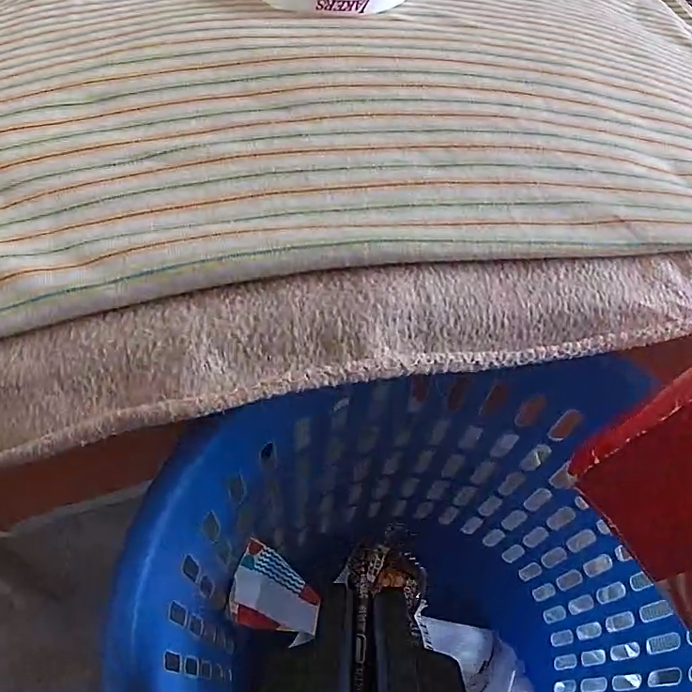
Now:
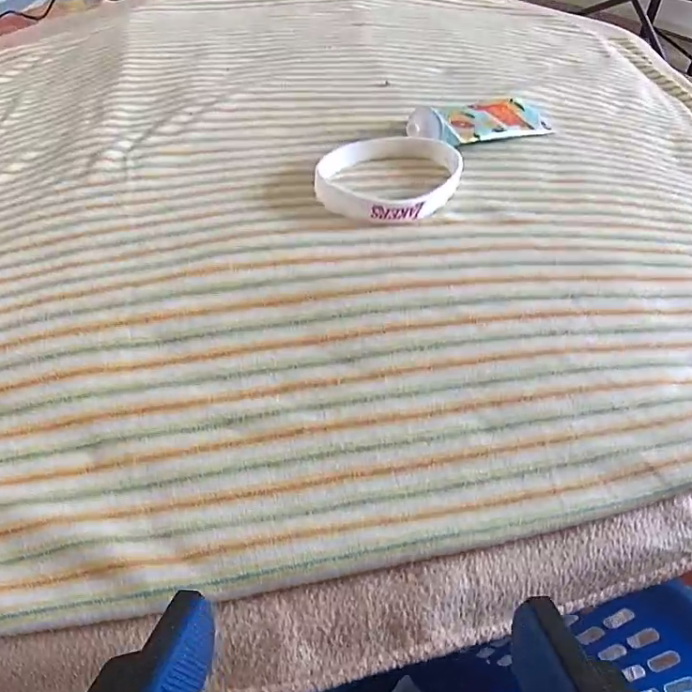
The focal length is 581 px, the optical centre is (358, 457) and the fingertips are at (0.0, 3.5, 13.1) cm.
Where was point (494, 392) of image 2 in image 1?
[441, 138]
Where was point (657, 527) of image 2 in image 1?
[635, 282]
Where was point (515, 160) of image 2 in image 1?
out of view
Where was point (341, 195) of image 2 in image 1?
out of view
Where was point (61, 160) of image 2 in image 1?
out of view
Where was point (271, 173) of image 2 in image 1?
out of view
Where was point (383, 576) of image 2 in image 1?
[313, 281]
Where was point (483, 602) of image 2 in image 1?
[436, 323]
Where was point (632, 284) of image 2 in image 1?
[589, 84]
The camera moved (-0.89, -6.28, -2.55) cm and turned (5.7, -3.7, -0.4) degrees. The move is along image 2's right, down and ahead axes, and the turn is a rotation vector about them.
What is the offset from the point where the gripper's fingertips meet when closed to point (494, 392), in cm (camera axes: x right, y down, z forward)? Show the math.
Match in image 1: (441, 138)
Lens distortion: too large to triangulate
Depth ≈ 19.7 cm
Right of the camera = (x - centre x) · depth / focal length = (494 - 358) · 19.7 / 581 = 4.6 cm
Down from the camera = (y - centre y) · depth / focal length = (392 - 457) · 19.7 / 581 = -2.2 cm
From the fingertips = (right, down, depth) - fingertips = (4.6, -2.2, 19.7) - (0.0, 3.5, 13.1) = (4.6, -5.7, 6.6) cm
Between the fingers? no
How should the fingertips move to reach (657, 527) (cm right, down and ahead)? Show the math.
Match in image 1: (635, 282)
Lens distortion: too large to triangulate
Depth ≈ 18.5 cm
Right of the camera ≈ 10.6 cm
Down from the camera ≈ 2.5 cm
From the fingertips = (right, down, depth) - fingertips = (10.6, 2.5, 18.5) - (0.0, 3.5, 13.1) = (10.6, -1.0, 5.4) cm
Between the fingers? no
